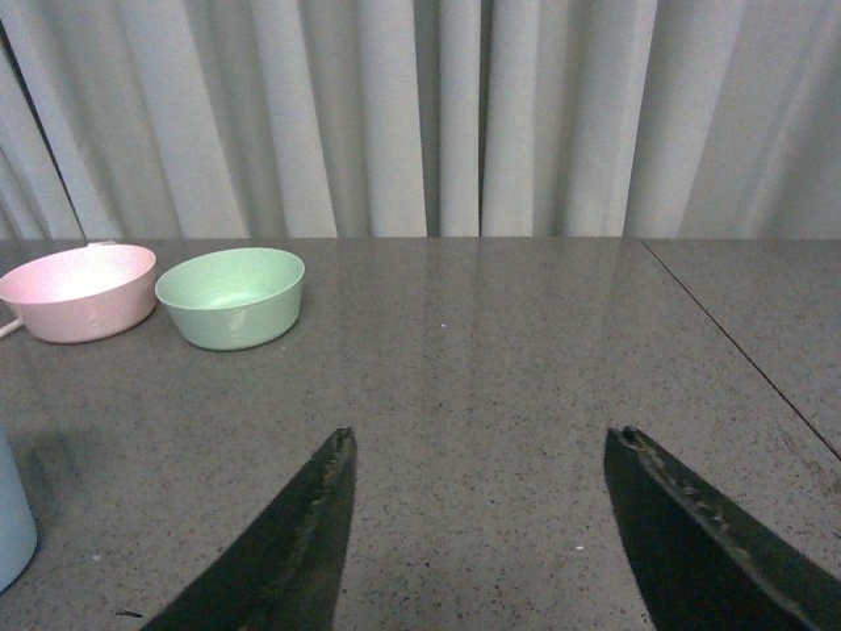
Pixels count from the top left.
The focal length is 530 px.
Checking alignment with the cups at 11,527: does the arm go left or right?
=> Going by the photo, left.
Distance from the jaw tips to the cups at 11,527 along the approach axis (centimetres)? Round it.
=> Still 8 cm.
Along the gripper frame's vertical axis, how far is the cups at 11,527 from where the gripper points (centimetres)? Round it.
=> It's 13 cm down.
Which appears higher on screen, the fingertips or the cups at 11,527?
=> In the photo, the fingertips appear higher than the cups at 11,527.
